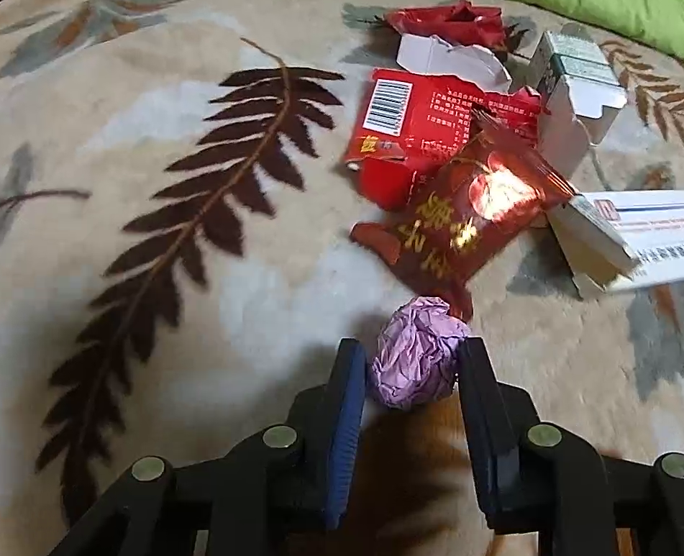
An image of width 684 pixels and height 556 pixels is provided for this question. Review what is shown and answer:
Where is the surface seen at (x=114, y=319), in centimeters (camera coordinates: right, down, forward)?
(-7.7, 1.5, 13.5)

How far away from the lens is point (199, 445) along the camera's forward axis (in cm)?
11.9

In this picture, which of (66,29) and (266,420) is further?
(66,29)

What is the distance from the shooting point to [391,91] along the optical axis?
0.648 feet

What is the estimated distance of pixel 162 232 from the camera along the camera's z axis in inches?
6.09

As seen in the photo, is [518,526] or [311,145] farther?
[311,145]

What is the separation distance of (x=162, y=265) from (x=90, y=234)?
1.31 inches

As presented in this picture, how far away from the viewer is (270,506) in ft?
0.229

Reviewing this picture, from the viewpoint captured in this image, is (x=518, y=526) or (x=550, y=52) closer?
(x=518, y=526)

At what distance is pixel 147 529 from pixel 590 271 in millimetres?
163

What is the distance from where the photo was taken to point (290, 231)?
16.4 cm

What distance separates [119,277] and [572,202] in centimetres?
16.6

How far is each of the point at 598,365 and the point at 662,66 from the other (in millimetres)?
335

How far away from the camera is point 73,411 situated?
116 millimetres

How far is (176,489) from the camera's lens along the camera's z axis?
75 millimetres

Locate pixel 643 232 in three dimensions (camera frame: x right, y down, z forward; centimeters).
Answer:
(13.4, -1.8, 16.5)

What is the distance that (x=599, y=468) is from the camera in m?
0.064

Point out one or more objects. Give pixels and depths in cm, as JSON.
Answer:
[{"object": "crumpled purple paper ball", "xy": [416, 350], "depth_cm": 11.8}, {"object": "small grey-green box", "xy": [574, 83], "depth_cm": 17.3}, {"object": "crumpled red wrapper", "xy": [452, 21], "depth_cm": 19.8}, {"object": "dark red snack wrapper", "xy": [459, 219], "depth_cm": 13.6}, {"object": "white box", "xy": [653, 234], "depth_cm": 16.5}, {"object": "torn red carton", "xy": [408, 126], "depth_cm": 19.4}]
